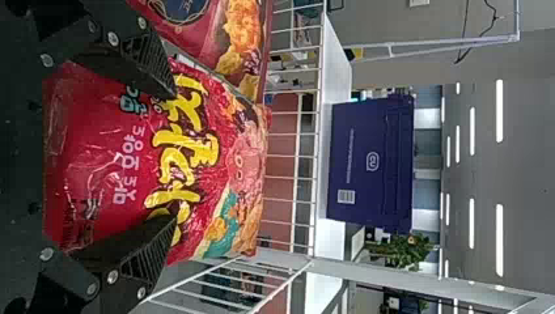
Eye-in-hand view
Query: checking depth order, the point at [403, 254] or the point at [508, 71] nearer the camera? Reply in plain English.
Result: The point at [508, 71], I think.
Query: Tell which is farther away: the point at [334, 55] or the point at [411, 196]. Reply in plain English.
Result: That's the point at [334, 55].
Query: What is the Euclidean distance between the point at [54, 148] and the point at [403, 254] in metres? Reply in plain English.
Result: Estimated: 7.10 metres.
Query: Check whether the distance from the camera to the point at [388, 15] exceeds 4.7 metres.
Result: No.
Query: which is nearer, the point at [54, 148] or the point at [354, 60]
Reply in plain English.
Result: The point at [54, 148], by the look of it.
